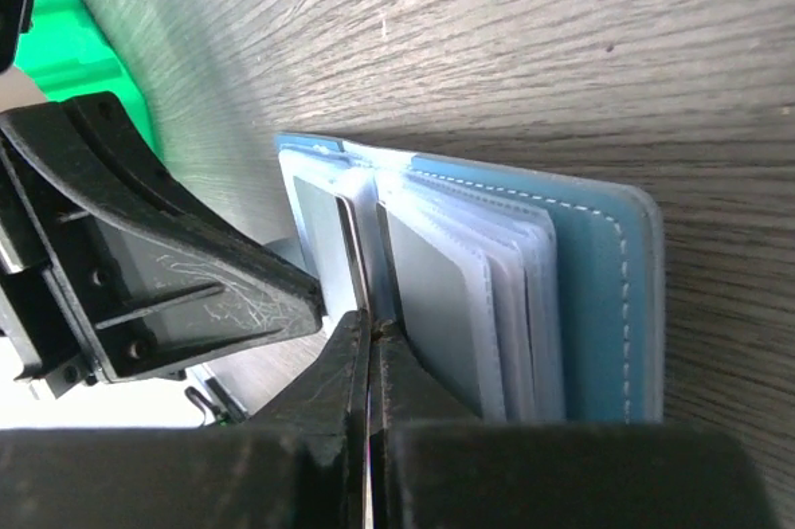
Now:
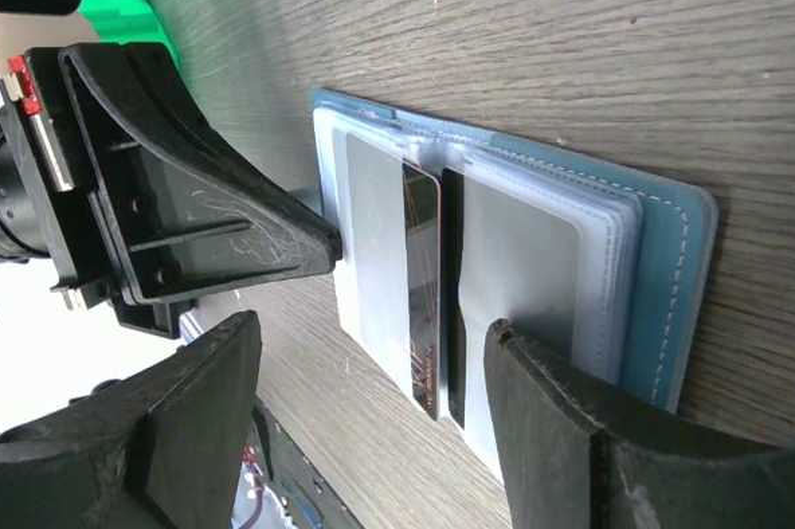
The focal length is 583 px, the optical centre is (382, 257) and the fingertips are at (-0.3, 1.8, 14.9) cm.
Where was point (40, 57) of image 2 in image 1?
out of view
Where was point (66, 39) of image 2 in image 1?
[0, 104]
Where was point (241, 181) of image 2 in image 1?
[208, 241]
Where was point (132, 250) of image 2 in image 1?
[98, 328]
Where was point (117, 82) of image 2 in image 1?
[58, 146]
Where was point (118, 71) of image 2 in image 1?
[59, 134]
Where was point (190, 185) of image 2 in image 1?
[153, 251]
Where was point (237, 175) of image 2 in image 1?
[203, 234]
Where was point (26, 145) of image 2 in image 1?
out of view
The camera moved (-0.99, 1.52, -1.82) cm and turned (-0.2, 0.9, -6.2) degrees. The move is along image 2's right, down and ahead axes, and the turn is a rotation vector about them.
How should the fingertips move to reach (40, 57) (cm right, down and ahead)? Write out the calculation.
Same point in image 1: out of view, so can't triangulate
Estimated depth: about 20.1 cm
Right of the camera: about -11.9 cm
Down from the camera: about -7.0 cm
Offset = (right, down, depth) - fingertips = (-11.9, -7.0, 20.1) - (-0.3, 1.8, 14.9) = (-11.6, -8.8, 5.2) cm
Between the fingers? no
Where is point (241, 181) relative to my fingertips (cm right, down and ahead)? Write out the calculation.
Same point in image 1: (208, 241)
Lens distortion: small
Corrected for the turn = (208, 241) rotated by (0.2, -0.9, 6.2) degrees = (201, 220)
Shift in x = 201 - 241 = -40 px
Pixels from centre = 201 - 382 = -181 px
Depth = (focal length * move right - pixels from centre * move ahead) / shift = (583 * (-0.99) - (-181) * (-1.82)) / (-40) = (-577.17 - 329.42) / (-40) = -906.59 / (-40) = 22.7 cm
Right of the camera = (x - centre x) * depth / focal length = (241 - 382) * 22.7 / 583 = -5.5 cm
Down from the camera = (y - centre y) * depth / focal length = (181 - 257) * 22.7 / 583 = -3.0 cm
Offset = (right, down, depth) - fingertips = (-5.5, -3.0, 22.7) - (-0.3, 1.8, 14.9) = (-5.2, -4.8, 7.8) cm
Between the fingers? no
